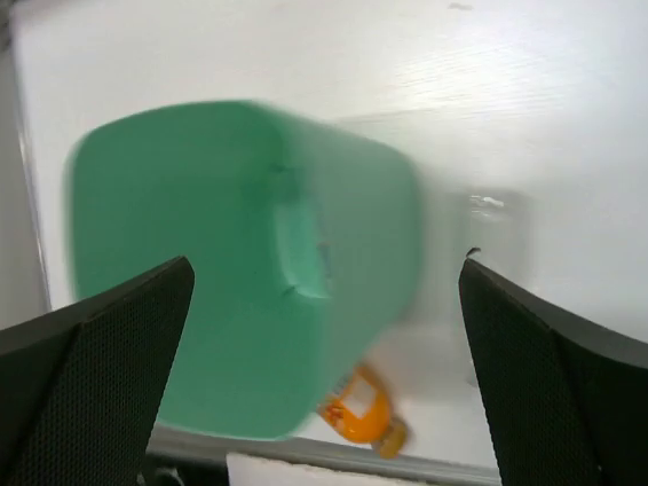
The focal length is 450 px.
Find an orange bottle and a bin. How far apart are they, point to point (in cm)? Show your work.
Orange bottle: at (357, 408), depth ~ 46.5 cm
Bin: at (291, 213), depth ~ 53.8 cm
Offset in the image plane ~ 21.7 cm
Depth offset = 53.8 - 46.5 = 7.3 cm
Straight-line distance = sqrt(offset in the image plane**2 + depth offset**2) = sqrt(21.7**2 + 7.3**2) = 22.9 cm
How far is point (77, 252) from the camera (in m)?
0.328
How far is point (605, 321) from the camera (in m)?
0.415
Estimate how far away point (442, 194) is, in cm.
46.8
